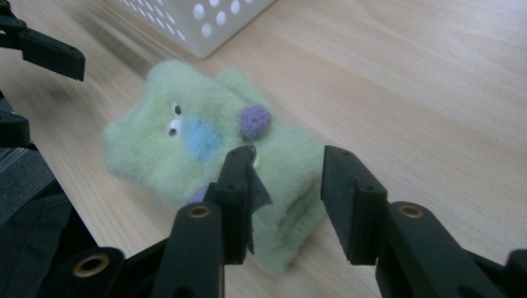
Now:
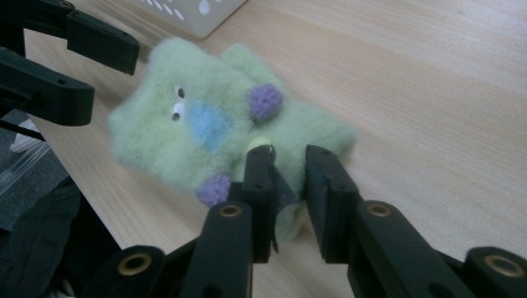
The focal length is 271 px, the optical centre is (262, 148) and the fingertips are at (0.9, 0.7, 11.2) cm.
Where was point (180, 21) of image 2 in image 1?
[182, 41]
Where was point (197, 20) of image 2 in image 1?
[197, 42]
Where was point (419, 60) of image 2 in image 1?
[412, 100]
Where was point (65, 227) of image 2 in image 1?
[54, 237]
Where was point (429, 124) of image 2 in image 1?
[417, 166]
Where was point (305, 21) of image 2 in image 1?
[304, 50]
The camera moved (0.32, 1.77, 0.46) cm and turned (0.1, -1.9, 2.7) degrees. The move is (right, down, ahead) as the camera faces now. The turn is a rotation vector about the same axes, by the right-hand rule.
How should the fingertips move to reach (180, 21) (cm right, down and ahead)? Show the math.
In image 1: (182, 41)
Lens distortion: small
Corrected for the turn = (182, 41) rotated by (-0.1, 1.9, -2.7) degrees = (187, 46)
Parallax in y = 46 - 21 = 25 px
Pixels from centre = 46 - 148 = -102 px
Depth = (focal length * move down - pixels from centre * move ahead) / parallax = (271 * 1.77 - (-102) * 0.46) / 25 = (479.67 - (-46.92)) / 25 = 526.59 / 25 = 21.1 cm
Right of the camera = (x - centre x) * depth / focal length = (180 - 262) * 21.1 / 271 = -6.4 cm
Down from the camera = (y - centre y) * depth / focal length = (21 - 148) * 21.1 / 271 = -9.9 cm
Offset = (right, down, depth) - fingertips = (-6.4, -9.9, 21.1) - (0.9, 0.7, 11.2) = (-7.3, -10.6, 9.9) cm
Would the fingertips close on that exact spot? no
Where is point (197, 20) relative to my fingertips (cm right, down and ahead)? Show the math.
In image 1: (197, 42)
Lens distortion: small
Corrected for the turn = (197, 42) rotated by (-0.1, 1.9, -2.7) degrees = (202, 46)
Parallax in y = 46 - 20 = 26 px
Pixels from centre = 46 - 148 = -102 px
Depth = (focal length * move down - pixels from centre * move ahead) / parallax = (271 * 1.77 - (-102) * 0.46) / 26 = (479.67 - (-46.92)) / 26 = 526.59 / 26 = 20.3 cm
Right of the camera ~ -5.0 cm
Down from the camera ~ -9.7 cm
Offset = (right, down, depth) - fingertips = (-5.0, -9.7, 20.3) - (0.9, 0.7, 11.2) = (-5.9, -10.4, 9.1) cm
Would the fingertips close on that exact spot? no
